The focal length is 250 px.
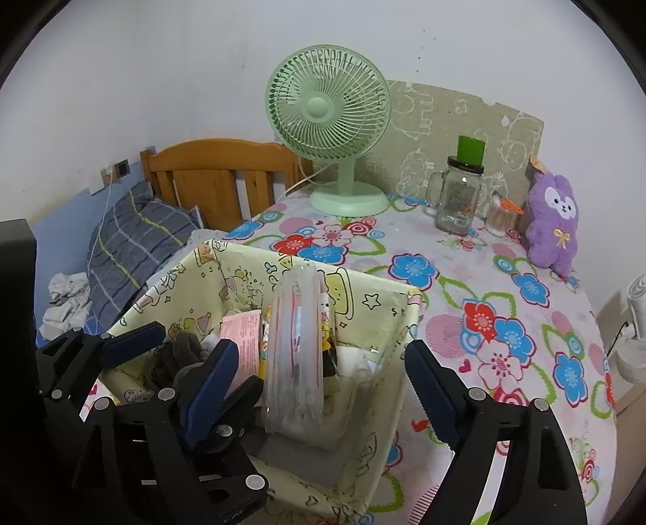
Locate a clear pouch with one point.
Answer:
[297,343]

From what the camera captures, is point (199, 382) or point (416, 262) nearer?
point (199, 382)

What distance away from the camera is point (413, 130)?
46.3cm

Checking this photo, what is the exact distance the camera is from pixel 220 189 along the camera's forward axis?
2.625ft

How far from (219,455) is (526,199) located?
24.30 inches

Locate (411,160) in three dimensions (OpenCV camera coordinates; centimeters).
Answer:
(21.1, -27.0, 51.0)

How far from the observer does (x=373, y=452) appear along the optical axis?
89 mm

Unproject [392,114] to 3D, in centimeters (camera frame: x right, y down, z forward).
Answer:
(16.4, -36.8, 46.3)

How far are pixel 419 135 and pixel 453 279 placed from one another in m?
0.35

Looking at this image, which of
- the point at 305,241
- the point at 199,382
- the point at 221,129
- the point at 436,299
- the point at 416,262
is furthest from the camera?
the point at 221,129

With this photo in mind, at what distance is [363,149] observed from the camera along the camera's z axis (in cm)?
37.0

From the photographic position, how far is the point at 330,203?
480 millimetres

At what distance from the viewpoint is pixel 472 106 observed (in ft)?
1.18

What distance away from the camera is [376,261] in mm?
357

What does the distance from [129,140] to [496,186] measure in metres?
1.62

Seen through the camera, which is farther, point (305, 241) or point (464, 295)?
point (305, 241)

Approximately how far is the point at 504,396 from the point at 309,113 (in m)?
0.45

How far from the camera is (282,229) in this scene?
43.5cm
